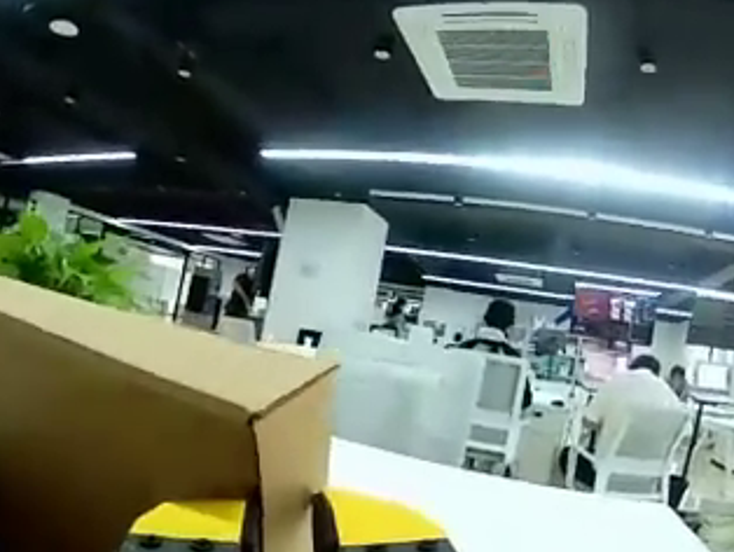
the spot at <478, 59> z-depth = 97.1 inches.
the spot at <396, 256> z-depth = 217.2 inches.
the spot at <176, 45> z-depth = 113.4 inches.
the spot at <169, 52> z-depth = 116.8 inches.
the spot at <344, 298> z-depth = 206.3 inches.
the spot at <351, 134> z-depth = 155.8 inches.
